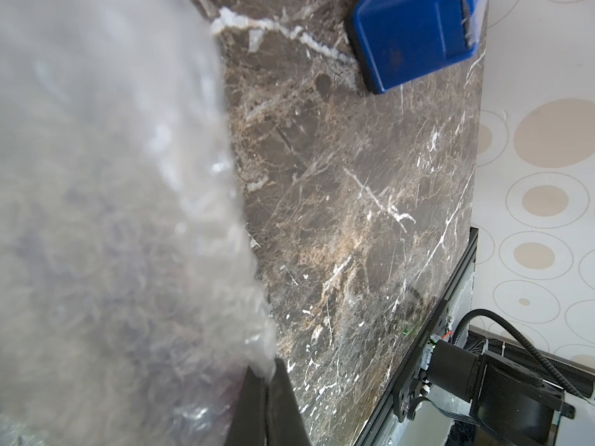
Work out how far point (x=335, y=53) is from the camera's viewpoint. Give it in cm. 18.1 cm
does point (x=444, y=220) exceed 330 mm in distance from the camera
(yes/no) Yes
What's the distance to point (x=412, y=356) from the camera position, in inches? 16.1 in
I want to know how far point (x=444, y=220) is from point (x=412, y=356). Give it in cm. 19.7 cm
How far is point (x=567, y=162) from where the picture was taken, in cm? 49.9 cm
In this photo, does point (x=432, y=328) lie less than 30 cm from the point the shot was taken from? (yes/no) No
